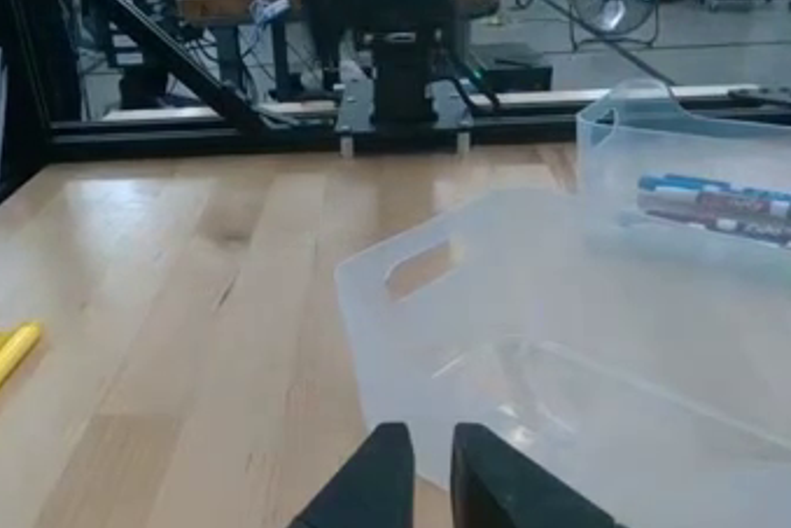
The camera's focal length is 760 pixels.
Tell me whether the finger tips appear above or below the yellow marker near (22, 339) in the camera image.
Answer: The finger tips appear below the yellow marker near (22, 339) in the camera image.
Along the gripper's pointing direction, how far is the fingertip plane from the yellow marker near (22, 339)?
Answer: 30.0 cm more.
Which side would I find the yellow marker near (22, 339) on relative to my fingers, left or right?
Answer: Left.
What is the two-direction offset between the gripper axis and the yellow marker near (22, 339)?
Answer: Move 19.9 cm left and 8.7 cm down.
